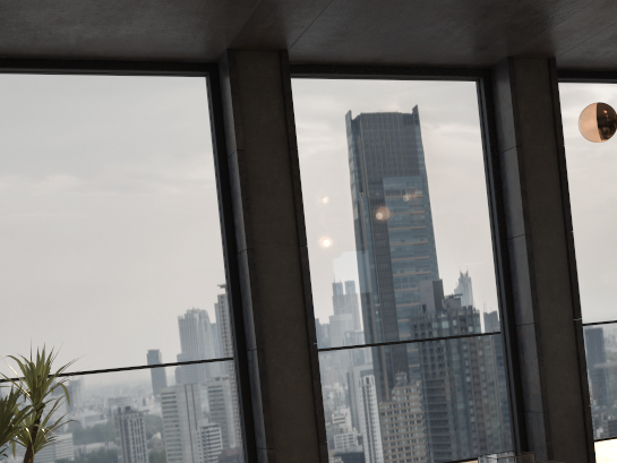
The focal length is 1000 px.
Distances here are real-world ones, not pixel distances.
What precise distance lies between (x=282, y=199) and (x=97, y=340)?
54.3 inches

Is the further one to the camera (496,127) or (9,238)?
(496,127)

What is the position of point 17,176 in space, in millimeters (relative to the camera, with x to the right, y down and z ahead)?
(-1663, -304, 6038)

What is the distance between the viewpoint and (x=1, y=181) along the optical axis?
600 centimetres

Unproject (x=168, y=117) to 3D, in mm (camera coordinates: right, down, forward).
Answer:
(-846, -685, 6352)

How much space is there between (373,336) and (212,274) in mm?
1124

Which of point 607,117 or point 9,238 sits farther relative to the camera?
point 9,238

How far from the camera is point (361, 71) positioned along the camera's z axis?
675cm

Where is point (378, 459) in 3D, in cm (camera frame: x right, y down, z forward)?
(45, 148, 642)

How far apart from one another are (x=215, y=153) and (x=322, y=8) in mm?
1234

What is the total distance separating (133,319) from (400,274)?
1.76 meters

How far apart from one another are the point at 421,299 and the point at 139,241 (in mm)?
1872

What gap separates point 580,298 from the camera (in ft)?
23.1

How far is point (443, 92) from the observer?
6952 millimetres

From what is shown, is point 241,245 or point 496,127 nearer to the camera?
point 241,245

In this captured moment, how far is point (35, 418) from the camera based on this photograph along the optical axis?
16.4 ft

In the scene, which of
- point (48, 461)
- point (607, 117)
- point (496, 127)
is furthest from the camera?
point (496, 127)

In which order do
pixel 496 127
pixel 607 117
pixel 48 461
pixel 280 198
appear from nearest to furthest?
1. pixel 607 117
2. pixel 48 461
3. pixel 280 198
4. pixel 496 127

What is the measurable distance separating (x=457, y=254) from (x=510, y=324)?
0.61 m

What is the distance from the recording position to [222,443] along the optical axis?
20.1ft

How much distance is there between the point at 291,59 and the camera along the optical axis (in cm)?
652

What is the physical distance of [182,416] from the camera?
20.0 ft

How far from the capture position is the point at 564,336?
6.66 metres
